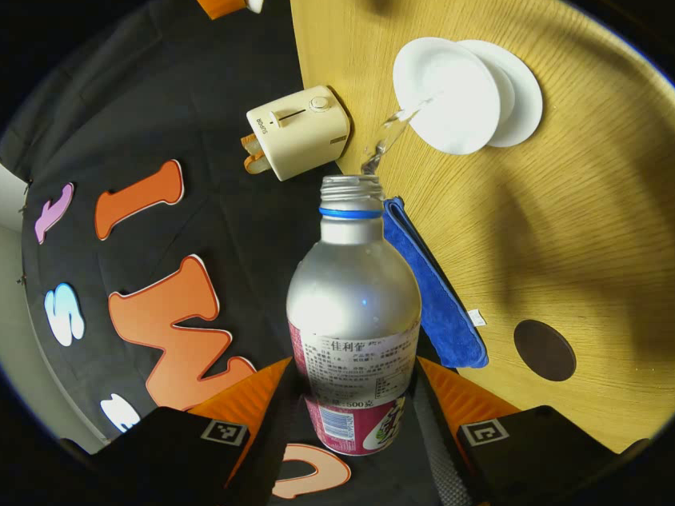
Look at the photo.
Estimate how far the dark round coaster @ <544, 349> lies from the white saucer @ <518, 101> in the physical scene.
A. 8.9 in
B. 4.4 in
A.

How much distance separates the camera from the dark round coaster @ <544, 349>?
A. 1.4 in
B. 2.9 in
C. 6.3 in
C.

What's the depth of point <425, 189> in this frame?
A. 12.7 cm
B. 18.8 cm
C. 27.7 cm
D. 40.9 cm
C.

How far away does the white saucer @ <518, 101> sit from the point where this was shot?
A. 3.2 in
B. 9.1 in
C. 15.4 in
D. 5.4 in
A.

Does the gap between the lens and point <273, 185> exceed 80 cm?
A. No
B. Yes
A.

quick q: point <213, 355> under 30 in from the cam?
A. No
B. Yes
B.

